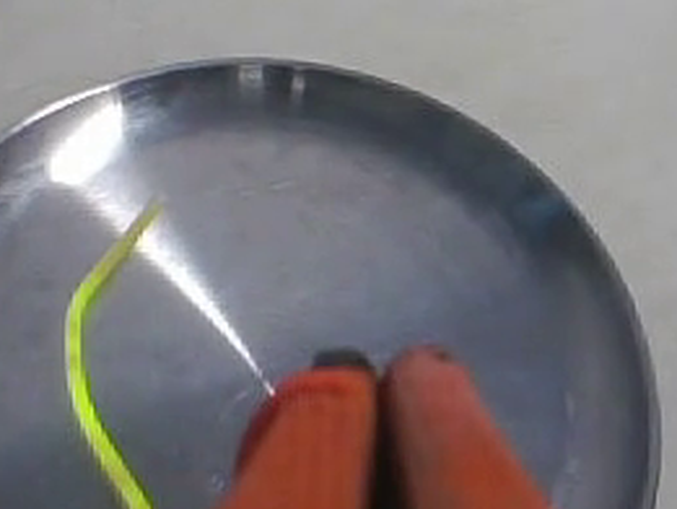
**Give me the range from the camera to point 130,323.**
43.7 centimetres

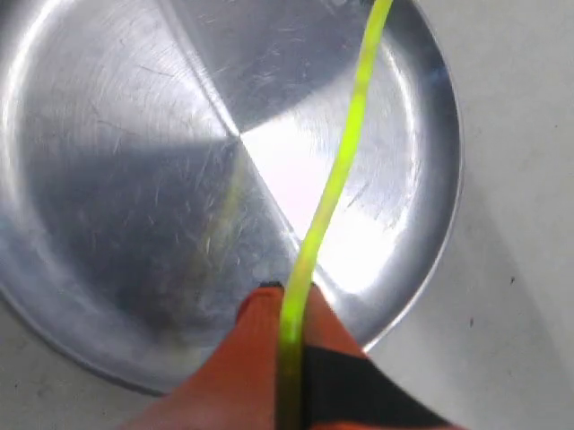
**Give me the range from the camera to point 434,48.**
25.8 centimetres

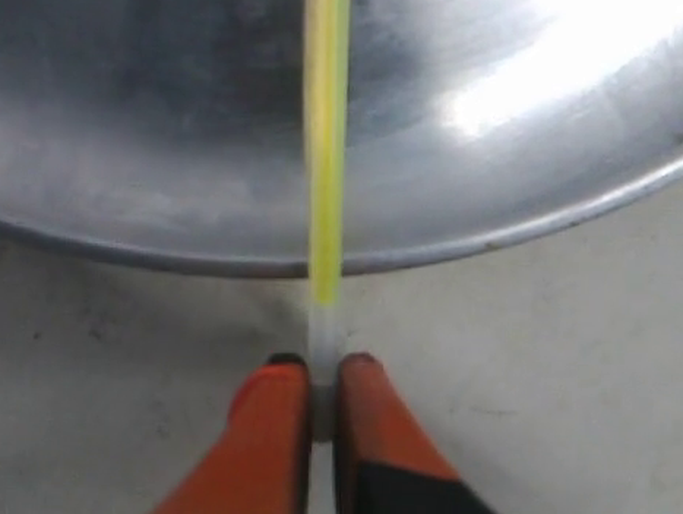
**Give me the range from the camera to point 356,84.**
11.8 centimetres

